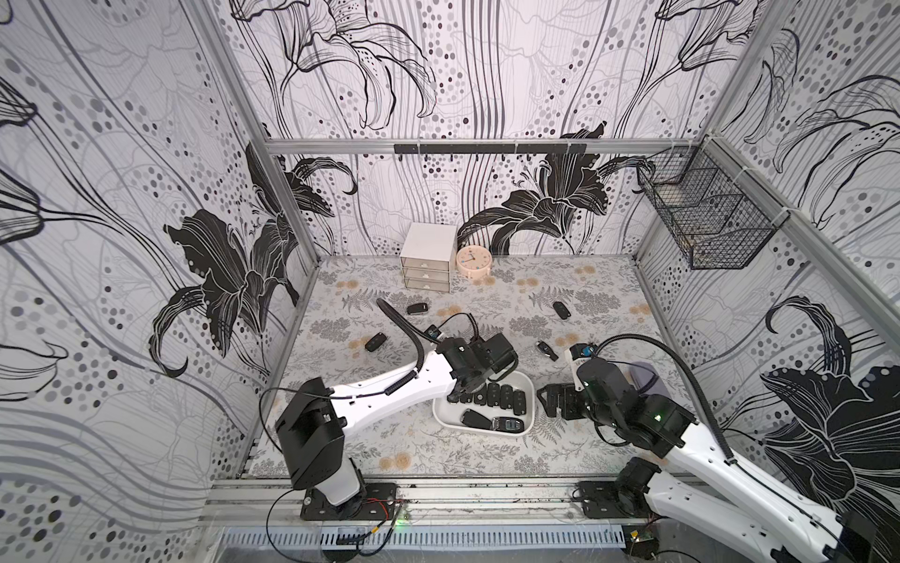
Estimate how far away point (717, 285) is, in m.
0.911
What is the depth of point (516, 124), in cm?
91.2
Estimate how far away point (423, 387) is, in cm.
50.2
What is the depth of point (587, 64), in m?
0.807
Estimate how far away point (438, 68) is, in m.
0.805
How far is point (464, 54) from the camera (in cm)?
78.6
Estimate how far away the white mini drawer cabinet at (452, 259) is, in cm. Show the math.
Opposite edges: (450, 293), (455, 225)
Actual size ≈ 22.6 cm
Size in pixels = √((455 - 450)² + (293 - 225)²) = 68 px
Focal length ≈ 340 px
Distance = focal length × actual size / size in pixels = 340 × 22.6 / 68 = 113.0 cm
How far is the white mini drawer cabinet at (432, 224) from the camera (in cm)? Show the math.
Opposite edges: (410, 222), (455, 225)
Actual size ≈ 15.2 cm
Size in pixels = √((455 - 410)² + (225 - 222)²) = 45 px
Distance = focal length × actual size / size in pixels = 340 × 15.2 / 45 = 114.8 cm
